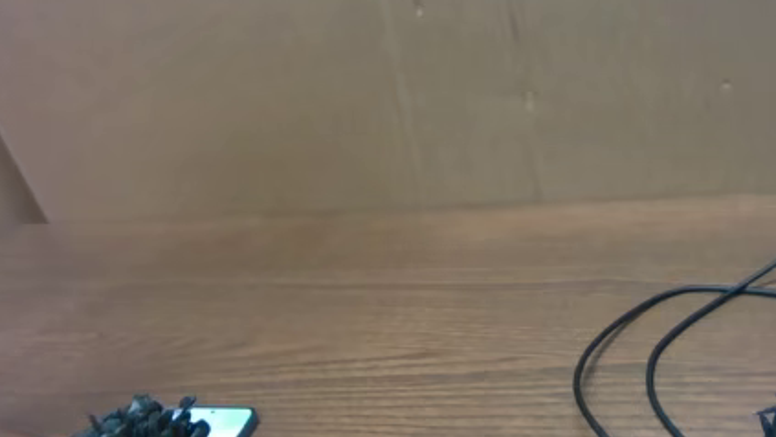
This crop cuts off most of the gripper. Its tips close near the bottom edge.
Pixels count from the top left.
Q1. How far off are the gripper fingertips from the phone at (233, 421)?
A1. 39.0 centimeters.

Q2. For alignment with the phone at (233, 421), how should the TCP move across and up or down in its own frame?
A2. 17.7 centimeters to the left; 24.0 centimeters down.

